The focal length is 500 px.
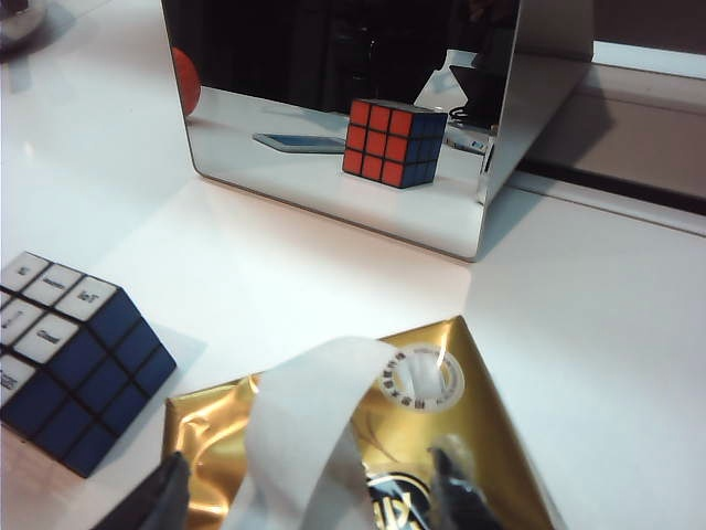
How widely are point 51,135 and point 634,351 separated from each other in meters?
0.421

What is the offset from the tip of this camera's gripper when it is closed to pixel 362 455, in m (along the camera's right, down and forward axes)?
(0.010, 0.011, 0.031)

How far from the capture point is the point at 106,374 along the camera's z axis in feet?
0.633

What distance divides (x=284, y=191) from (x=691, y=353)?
21.7 centimetres

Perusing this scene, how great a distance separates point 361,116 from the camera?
248mm

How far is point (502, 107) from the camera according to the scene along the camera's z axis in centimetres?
20.9

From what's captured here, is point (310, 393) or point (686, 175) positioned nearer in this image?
point (310, 393)

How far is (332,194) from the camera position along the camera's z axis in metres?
0.281

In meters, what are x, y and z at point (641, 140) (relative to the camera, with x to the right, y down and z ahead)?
(0.168, -0.073, 0.301)

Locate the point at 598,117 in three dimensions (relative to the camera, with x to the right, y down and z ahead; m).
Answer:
(0.153, -0.093, 0.322)

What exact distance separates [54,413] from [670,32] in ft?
1.297

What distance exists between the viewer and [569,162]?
29.5 centimetres

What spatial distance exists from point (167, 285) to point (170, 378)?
59 mm

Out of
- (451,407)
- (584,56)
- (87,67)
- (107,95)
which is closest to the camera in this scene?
(451,407)

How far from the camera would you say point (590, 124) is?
318 mm

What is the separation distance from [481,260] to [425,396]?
127 millimetres

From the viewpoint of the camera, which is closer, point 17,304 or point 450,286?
point 17,304

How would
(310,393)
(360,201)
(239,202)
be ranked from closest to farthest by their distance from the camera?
(310,393)
(360,201)
(239,202)

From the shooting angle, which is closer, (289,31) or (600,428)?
(600,428)

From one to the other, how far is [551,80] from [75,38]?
479 mm

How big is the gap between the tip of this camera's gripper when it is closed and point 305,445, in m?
0.010

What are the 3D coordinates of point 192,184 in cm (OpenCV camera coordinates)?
(-10.8, -5.1, 32.6)

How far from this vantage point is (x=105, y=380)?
193 millimetres

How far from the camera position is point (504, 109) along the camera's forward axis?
209 mm

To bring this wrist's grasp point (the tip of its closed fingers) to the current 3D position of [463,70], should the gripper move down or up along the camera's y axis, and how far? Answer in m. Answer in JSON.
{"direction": "up", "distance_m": 0.118}

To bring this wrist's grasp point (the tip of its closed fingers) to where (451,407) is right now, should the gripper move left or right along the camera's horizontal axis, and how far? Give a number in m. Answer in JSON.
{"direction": "right", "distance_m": 0.034}

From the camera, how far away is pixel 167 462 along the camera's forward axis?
8.9 centimetres
